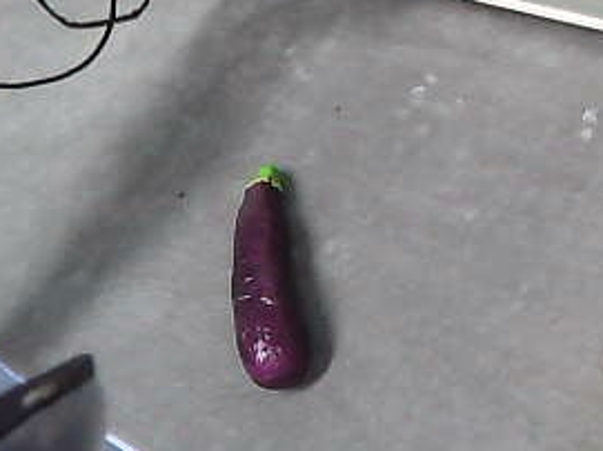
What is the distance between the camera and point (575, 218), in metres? 0.563 m
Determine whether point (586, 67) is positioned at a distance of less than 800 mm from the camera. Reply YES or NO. YES
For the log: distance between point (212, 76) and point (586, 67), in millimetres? 283 mm
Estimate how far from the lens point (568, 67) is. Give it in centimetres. 62.6 cm
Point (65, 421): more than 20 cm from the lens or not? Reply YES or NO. NO
